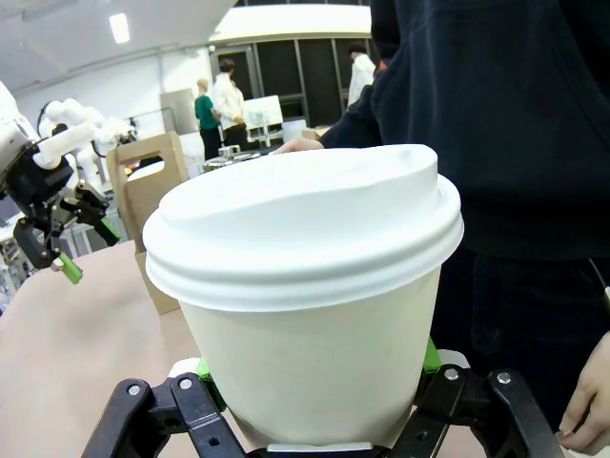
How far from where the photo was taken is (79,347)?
377 mm

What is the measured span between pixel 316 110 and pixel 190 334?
6.781 meters

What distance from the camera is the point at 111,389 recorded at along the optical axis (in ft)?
0.991

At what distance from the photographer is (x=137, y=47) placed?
15.046 feet

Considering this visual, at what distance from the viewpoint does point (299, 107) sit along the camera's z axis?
641.6cm

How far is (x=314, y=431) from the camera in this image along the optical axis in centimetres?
8.6

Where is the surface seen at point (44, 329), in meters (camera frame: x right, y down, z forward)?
(-0.414, 0.146, 0.426)

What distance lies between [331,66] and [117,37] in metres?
4.192

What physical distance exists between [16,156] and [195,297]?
406 mm

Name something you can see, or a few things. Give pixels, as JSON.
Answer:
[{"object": "cup", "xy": [315, 373]}, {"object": "smooth plastic lid", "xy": [300, 218]}]

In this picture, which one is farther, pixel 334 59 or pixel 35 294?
pixel 334 59

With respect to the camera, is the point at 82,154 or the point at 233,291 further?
the point at 82,154

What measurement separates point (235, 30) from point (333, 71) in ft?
7.075

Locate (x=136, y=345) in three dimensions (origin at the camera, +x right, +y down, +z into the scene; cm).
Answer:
(-20.5, 13.2, 37.5)

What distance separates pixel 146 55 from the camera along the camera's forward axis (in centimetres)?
507.2

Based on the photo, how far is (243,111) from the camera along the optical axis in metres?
4.243

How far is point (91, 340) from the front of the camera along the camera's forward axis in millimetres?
394

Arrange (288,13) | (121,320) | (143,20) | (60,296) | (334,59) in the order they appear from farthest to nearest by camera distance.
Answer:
(334,59) → (288,13) → (143,20) → (60,296) → (121,320)
